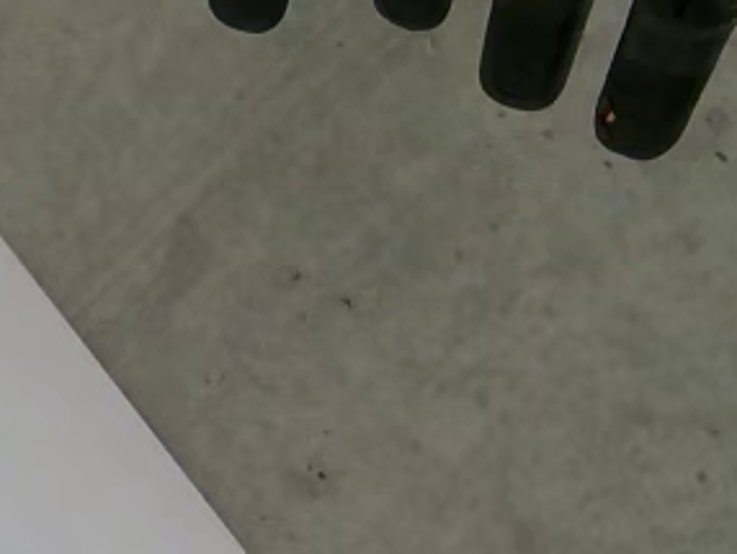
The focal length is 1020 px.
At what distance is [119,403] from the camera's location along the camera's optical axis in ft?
2.312

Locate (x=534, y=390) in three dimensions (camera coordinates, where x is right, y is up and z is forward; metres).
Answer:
(0.102, -0.072, 0.655)

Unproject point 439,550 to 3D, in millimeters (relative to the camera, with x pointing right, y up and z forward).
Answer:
(46, -179, 666)

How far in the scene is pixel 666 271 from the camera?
640 mm

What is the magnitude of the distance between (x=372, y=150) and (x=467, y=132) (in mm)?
62

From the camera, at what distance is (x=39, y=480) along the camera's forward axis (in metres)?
0.544

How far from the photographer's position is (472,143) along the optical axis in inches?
26.38

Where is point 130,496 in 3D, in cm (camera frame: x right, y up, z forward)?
(-14.9, -13.7, 61.6)

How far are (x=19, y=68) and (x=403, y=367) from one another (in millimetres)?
366

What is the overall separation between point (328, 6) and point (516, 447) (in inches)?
12.33

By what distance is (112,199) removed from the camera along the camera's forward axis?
2.400 ft

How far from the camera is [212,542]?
0.665m

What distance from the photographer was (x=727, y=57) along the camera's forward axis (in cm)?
63.7

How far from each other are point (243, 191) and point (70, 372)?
172mm

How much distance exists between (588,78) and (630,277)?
0.122 m

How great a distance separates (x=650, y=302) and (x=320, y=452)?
229mm

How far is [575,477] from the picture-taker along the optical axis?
64.7cm

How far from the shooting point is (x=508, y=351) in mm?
660
